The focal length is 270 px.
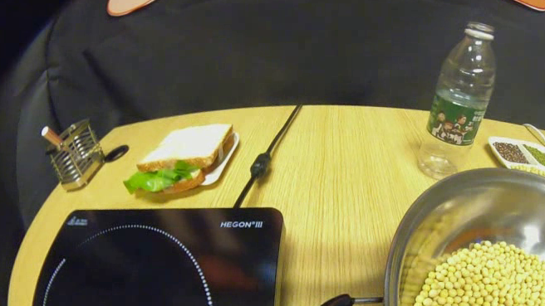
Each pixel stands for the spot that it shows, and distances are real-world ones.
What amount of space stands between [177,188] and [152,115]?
1.506ft

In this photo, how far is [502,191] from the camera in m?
0.166

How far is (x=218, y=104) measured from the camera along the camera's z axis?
0.588 metres

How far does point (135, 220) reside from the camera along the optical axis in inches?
8.78

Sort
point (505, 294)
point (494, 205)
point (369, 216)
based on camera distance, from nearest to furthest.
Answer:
point (505, 294) → point (494, 205) → point (369, 216)

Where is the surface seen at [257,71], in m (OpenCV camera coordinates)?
(-0.040, -0.183, 0.512)

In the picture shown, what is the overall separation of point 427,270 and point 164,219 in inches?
8.95

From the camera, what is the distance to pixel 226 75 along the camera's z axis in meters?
0.528

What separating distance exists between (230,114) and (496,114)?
58.8 centimetres

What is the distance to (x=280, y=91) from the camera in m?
0.538

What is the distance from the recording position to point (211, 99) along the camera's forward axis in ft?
1.923

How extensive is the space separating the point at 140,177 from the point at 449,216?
346 mm

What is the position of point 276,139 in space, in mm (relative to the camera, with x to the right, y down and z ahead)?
(5, -22, 394)

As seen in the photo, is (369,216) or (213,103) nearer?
(369,216)

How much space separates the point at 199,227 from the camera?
0.660 feet

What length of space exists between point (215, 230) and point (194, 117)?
442 millimetres

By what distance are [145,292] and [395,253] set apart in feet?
0.570

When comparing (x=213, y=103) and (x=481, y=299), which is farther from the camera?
(x=213, y=103)

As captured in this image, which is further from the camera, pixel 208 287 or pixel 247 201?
pixel 247 201

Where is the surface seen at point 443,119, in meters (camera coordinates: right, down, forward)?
(0.194, -0.055, 0.267)

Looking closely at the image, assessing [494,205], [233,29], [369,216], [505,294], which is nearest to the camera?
[505,294]

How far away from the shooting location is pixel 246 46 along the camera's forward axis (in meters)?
0.478

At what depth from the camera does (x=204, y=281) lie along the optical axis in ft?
0.511
